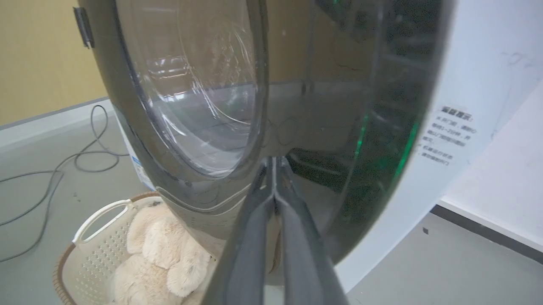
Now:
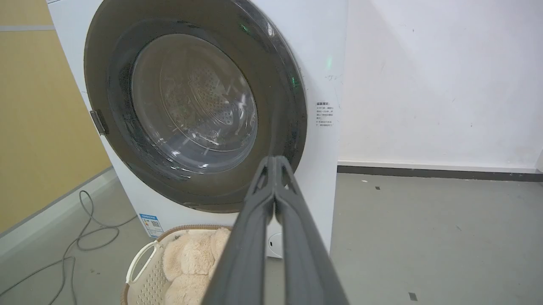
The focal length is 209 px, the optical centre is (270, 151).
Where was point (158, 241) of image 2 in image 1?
[133, 201]
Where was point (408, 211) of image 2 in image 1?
[454, 280]
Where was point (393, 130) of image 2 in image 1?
[487, 170]
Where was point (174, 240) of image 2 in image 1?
[151, 207]
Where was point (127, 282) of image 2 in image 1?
[74, 241]
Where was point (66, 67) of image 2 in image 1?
out of view
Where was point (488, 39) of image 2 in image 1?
out of view
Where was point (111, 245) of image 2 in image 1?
[104, 174]
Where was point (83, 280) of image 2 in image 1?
[62, 201]
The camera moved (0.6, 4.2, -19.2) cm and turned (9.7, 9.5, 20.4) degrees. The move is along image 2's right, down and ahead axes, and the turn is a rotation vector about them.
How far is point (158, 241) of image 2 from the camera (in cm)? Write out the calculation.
In image 1: (133, 201)
Lens distortion: small
With the camera's turn undone = (133, 201) rotated by (-9.7, -9.5, -20.4) degrees = (103, 313)
Disparity in y = 313 - 241 = 72 px
Pixels from centre = 313 - 151 = 162 px
Depth = (focal length * move down - pixels from centre * move ahead) / disparity = (209 * 4.2 - 162 * (-19.2)) / 72 = (877.8 - (-3110.4)) / 72 = 3988.2 / 72 = 55.4 cm
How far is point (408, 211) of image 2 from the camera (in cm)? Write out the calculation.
In image 1: (454, 280)
Lens distortion: too large to triangulate
Depth: about 76.3 cm
